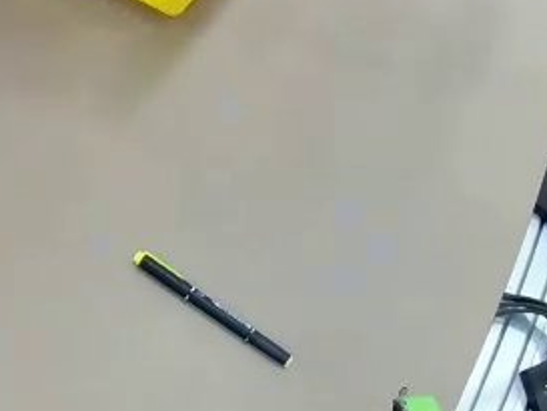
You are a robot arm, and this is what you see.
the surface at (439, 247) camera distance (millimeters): 576
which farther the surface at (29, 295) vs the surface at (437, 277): surface at (437, 277)
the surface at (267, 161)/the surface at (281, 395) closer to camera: surface at (281, 395)
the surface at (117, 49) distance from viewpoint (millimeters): 588
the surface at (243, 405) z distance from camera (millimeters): 489
